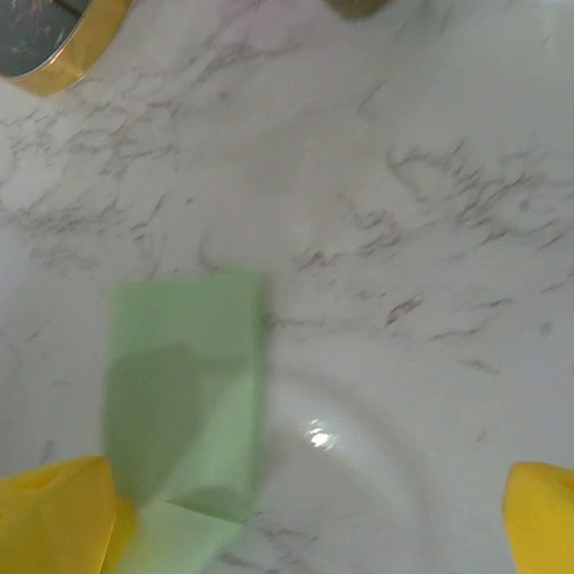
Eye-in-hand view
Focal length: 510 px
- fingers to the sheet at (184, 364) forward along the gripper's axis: 5 inches
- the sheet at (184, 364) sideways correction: left: 2 inches
